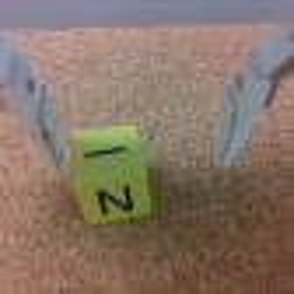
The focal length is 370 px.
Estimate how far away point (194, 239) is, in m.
0.184
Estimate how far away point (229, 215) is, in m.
0.191
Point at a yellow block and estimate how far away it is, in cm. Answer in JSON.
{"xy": [110, 173], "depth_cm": 17.0}
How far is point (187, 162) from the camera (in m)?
0.218
